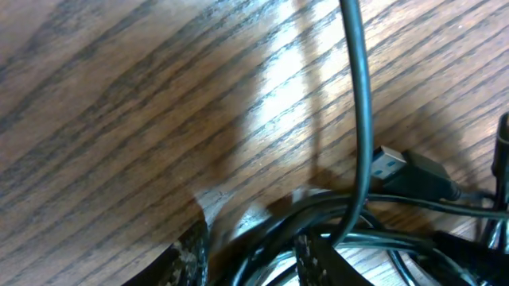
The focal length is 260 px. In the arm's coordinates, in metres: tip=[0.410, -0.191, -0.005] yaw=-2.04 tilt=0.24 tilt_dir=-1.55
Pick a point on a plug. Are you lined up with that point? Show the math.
Plug: pixel (414, 177)
Spot straight below the gripper: (250, 226)
Gap right in the picture ~ 0.062 m
Gap up in the picture ~ 0.020 m
Picture right, in the arm's axes = (cos(yaw), sin(yaw)) = (cos(-2.04), sin(-2.04)) = (-0.452, -0.892)
Picture up, in the arm's axes = (-sin(yaw), cos(yaw)) = (0.892, -0.452)
Move = gap right * picture right + gap up * picture up = 0.062 * (-0.452, -0.892) + 0.020 * (0.892, -0.452) = (-0.010, -0.064) m
Target = tip + move = (0.410, -0.191) + (-0.010, -0.064) = (0.400, -0.255) m
Length of the move = sqrt((-0.010)**2 + (-0.064)**2) = 0.065 m
Lined up (within 0.02 m)? 0.065 >= 0.02, so no
